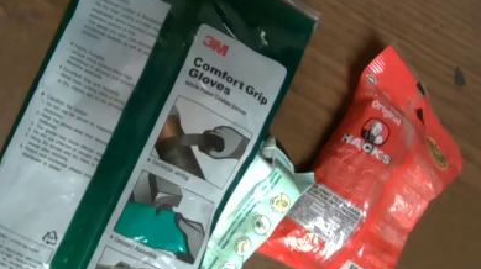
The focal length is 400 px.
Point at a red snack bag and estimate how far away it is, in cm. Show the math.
Pixel: (391, 162)
Edges: (323, 149), (423, 210)
Apparent size = sqrt((423 - 323)**2 + (210 - 149)**2) = 117 px
True size ~ 8.4 cm
Distance from the camera = focal length * true size / apparent size = 400 * 8.4 / 117 = 28.7 cm
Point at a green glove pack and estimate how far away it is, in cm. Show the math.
Pixel: (162, 83)
Edges: (6, 142), (208, 237)
Apparent size = sqrt((208 - 6)**2 + (237 - 142)**2) = 223 px
True size ~ 12.8 cm
Distance from the camera = focal length * true size / apparent size = 400 * 12.8 / 223 = 23.0 cm
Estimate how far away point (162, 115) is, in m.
0.231
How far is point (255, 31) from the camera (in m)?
0.245
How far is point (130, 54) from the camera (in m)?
0.232
